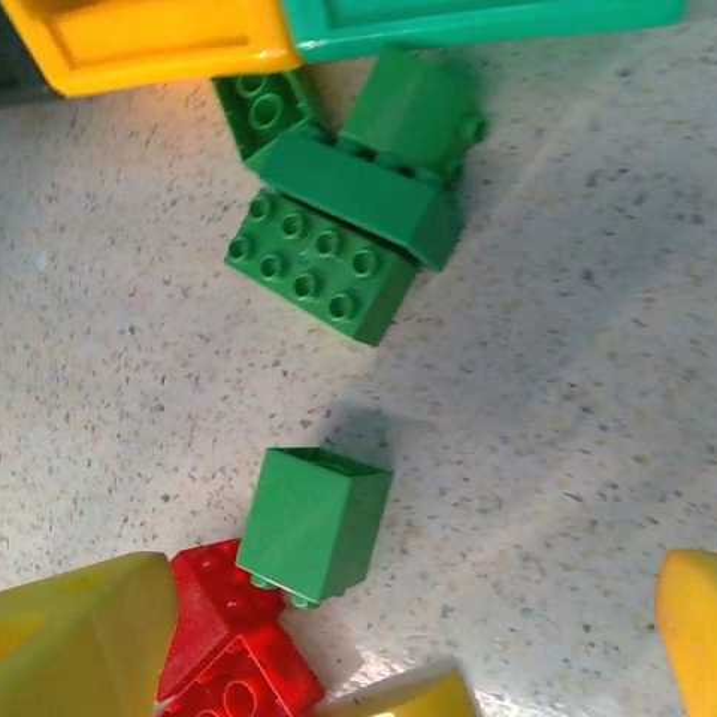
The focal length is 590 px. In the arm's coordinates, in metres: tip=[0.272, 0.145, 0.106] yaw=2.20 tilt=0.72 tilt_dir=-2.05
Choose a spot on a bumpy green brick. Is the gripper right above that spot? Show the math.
Bumpy green brick: at (414, 112)
Going straight down, the gripper lands at: (527, 526)
Gap right in the image ≈ -0.024 m
Gap up in the image ≈ 0.129 m
Image right, in the arm's axes = (cos(yaw), sin(yaw)) = (cos(2.20), sin(2.20)) = (-0.589, 0.808)
Image up, in the arm's axes = (-sin(yaw), cos(yaw)) = (-0.808, -0.589)
Move = gap right × image right + gap up × image up = -0.024 × (-0.589, 0.808) + 0.129 × (-0.808, -0.589) = (-0.090, -0.095) m
New position = tip + move = (0.272, 0.145) + (-0.090, -0.095) = (0.182, 0.050) m
Length of the move = √((-0.090)² + (-0.095)²) = 0.131 m
Lined up (within 0.02 m)? 0.131 ≥ 0.02, so no
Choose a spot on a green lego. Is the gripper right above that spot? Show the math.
Green lego: at (318, 504)
Going straight down, the gripper lands at: (527, 526)
Gap right in the image ≈ -0.055 m
Gap up in the image ≈ 0.008 m
Image right, in the arm's axes = (cos(yaw), sin(yaw)) = (cos(2.20), sin(2.20)) = (-0.589, 0.808)
Image up, in the arm's axes = (-sin(yaw), cos(yaw)) = (-0.808, -0.589)
Move = gap right × image right + gap up × image up = -0.055 × (-0.589, 0.808) + 0.008 × (-0.808, -0.589) = (0.026, -0.049) m
New position = tip + move = (0.272, 0.145) + (0.026, -0.049) = (0.298, 0.096) m
Length of the move = √(0.026² + (-0.049)²) = 0.055 m
Lined up (within 0.02 m)? 0.055 ≥ 0.02, so no
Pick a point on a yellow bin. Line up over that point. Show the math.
Yellow bin: at (90, 45)
Going straight down, the gripper lands at: (527, 526)
Gap right in the image ≈ -0.152 m
Gap up in the image ≈ 0.181 m
Image right, in the arm's axes = (cos(yaw), sin(yaw)) = (cos(2.20), sin(2.20)) = (-0.589, 0.808)
Image up, in the arm's axes = (-sin(yaw), cos(yaw)) = (-0.808, -0.589)
Move = gap right × image right + gap up × image up = -0.152 × (-0.589, 0.808) + 0.181 × (-0.808, -0.589) = (-0.057, -0.229) m
New position = tip + move = (0.272, 0.145) + (-0.057, -0.229) = (0.215, -0.084) m
Length of the move = √((-0.057)² + (-0.229)²) = 0.236 m
Lined up before moving (within 0.02 m)? 0.236 ≥ 0.02, so no
